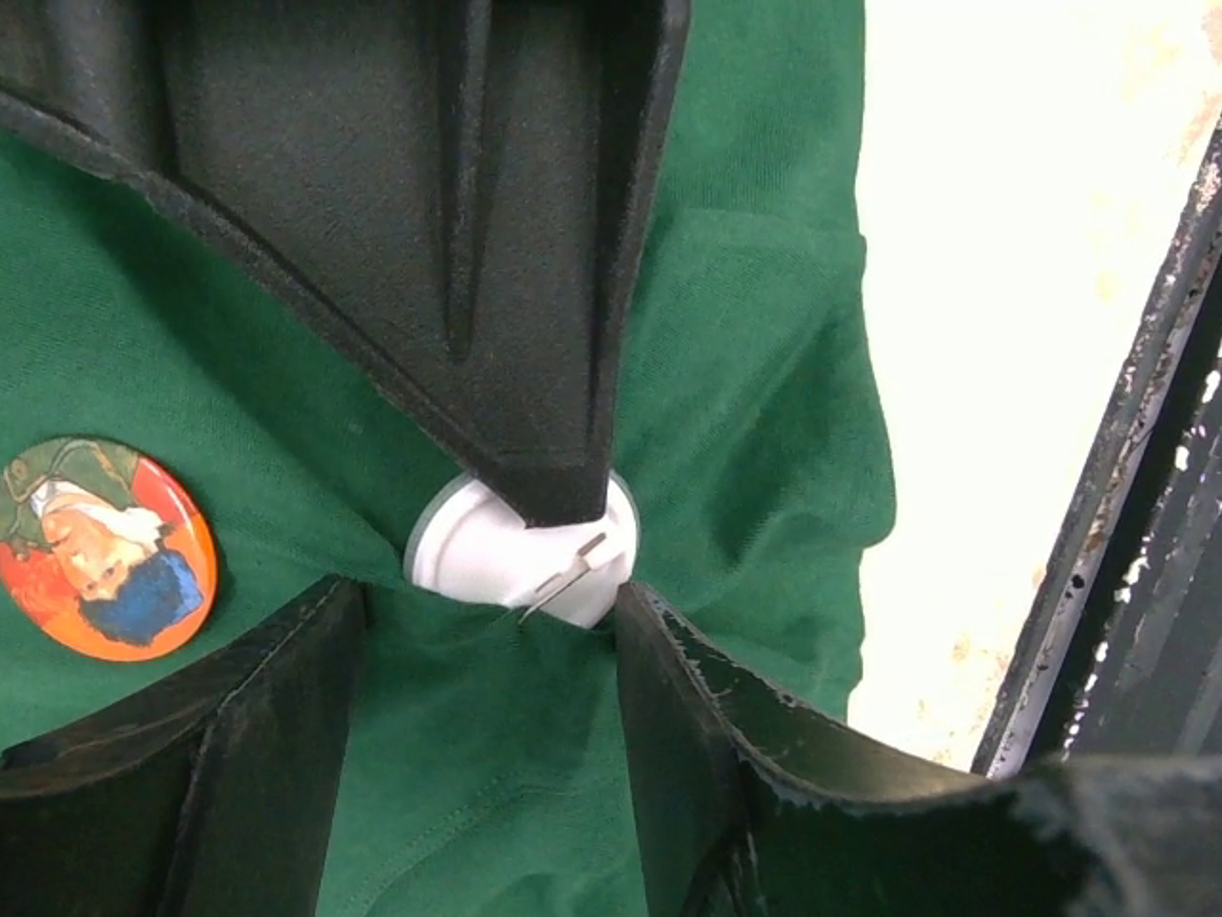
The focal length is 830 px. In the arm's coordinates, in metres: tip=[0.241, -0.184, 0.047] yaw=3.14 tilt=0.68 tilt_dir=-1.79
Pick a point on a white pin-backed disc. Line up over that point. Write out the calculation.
White pin-backed disc: at (474, 554)
Spot straight below the gripper: (489, 598)
Error right in the picture: about -0.004 m
Error up in the picture: about 0.010 m
Picture right, in the arm's axes = (cos(yaw), sin(yaw)) = (cos(3.14), sin(3.14)) = (-1.000, 0.002)
Picture up, in the arm's axes = (-sin(yaw), cos(yaw)) = (-0.002, -1.000)
Move = error right * picture right + error up * picture up = -0.004 * (-1.000, 0.002) + 0.010 * (-0.002, -1.000) = (0.004, -0.010) m
Goal = tip + move = (0.241, -0.184) + (0.004, -0.010) = (0.245, -0.194) m
Length of the move = sqrt(0.004^2 + (-0.010)^2) = 0.011 m
Lined up already (within 0.02 m)? 0.011 < 0.02, so yes
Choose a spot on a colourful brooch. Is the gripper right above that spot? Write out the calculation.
Colourful brooch: at (102, 549)
Spot straight below the gripper: (489, 598)
Error right in the picture: about -0.070 m
Error up in the picture: about 0.007 m
Picture right, in the arm's axes = (cos(yaw), sin(yaw)) = (cos(3.14), sin(3.14)) = (-1.000, 0.002)
Picture up, in the arm's axes = (-sin(yaw), cos(yaw)) = (-0.002, -1.000)
Move = error right * picture right + error up * picture up = -0.070 * (-1.000, 0.002) + 0.007 * (-0.002, -1.000) = (0.070, -0.007) m
Goal = tip + move = (0.241, -0.184) + (0.070, -0.007) = (0.311, -0.191) m
Length of the move = sqrt(0.070^2 + (-0.007)^2) = 0.070 m
Lined up (within 0.02 m)? 0.070 >= 0.02, so no
